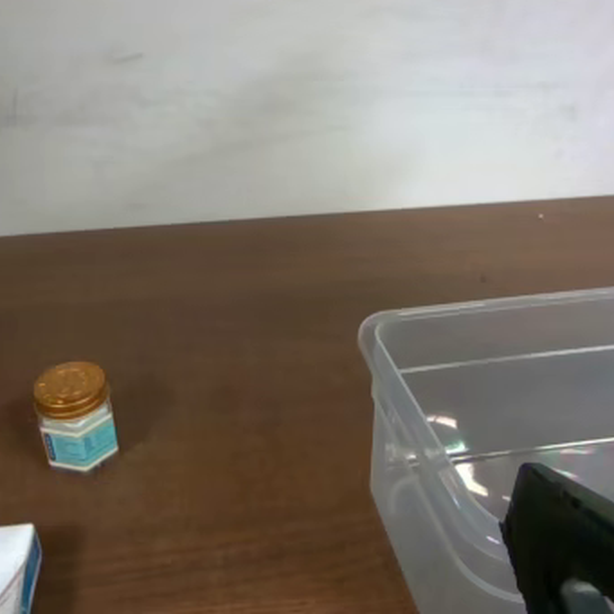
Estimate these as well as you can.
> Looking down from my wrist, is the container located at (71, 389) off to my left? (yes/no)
yes
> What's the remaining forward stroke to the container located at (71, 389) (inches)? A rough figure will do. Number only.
7
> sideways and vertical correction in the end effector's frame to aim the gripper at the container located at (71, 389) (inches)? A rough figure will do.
3 left, 4 down
